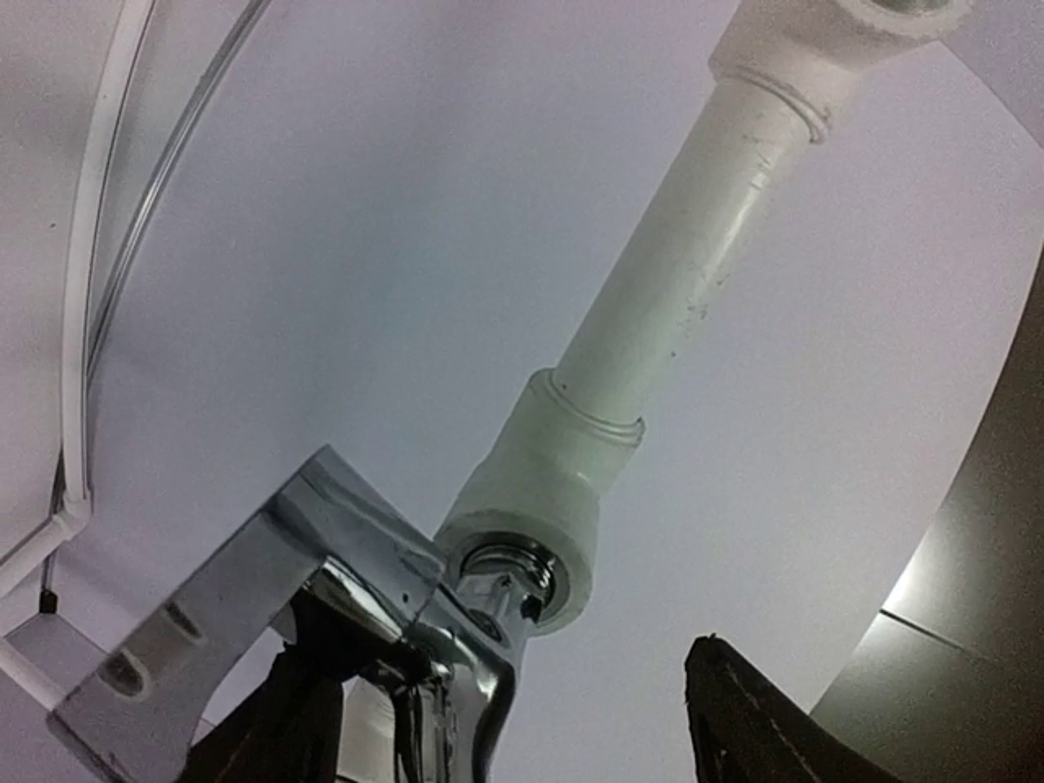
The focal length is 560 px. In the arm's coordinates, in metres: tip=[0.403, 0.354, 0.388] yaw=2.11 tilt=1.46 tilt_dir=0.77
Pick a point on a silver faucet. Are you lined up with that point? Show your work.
Silver faucet: pixel (310, 596)
Where the gripper would land if it went straight down: (478, 656)
Error right in the picture ≈ 0.005 m (measured parallel to the ground, though from here the point appears left of the landing spot)
Error up in the picture ≈ 0.010 m
Picture right, in the arm's axes = (cos(yaw), sin(yaw)) = (cos(2.11), sin(2.11)) = (-0.513, 0.858)
Picture up, in the arm's axes = (-sin(yaw), cos(yaw)) = (-0.858, -0.513)
Move = error right × picture right + error up × picture up = 0.005 × (-0.513, 0.858) + 0.010 × (-0.858, -0.513) = (-0.011, -0.001) m
Target = tip + move = (0.403, 0.354) + (-0.011, -0.001) = (0.392, 0.353) m
Distance to move = √((-0.011)² + (-0.001)²) = 0.011 m
Lined up (within 0.02 m)? 0.011 < 0.02, so yes
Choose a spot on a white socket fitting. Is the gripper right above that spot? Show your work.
White socket fitting: pixel (545, 490)
Where the gripper would land if it went straight down: (478, 656)
Error right in the picture ≈ 0.020 m
Error up in the picture ≈ -0.043 m (measured parallel to the ground, though from here the point appears above the landing spot)
Picture right, in the arm's axes = (cos(yaw), sin(yaw)) = (cos(2.11), sin(2.11)) = (-0.513, 0.858)
Picture up, in the arm's axes = (-sin(yaw), cos(yaw)) = (-0.858, -0.513)
Move = error right × picture right + error up × picture up = 0.020 × (-0.513, 0.858) + (-0.043) × (-0.858, -0.513) = (0.027, 0.039) m
Target = tip + move = (0.403, 0.354) + (0.027, 0.039) = (0.430, 0.393) m
Distance to move = √(0.027² + 0.039²) = 0.047 m
Lined up (within 0.02 m)? 0.047 ≥ 0.02, so no
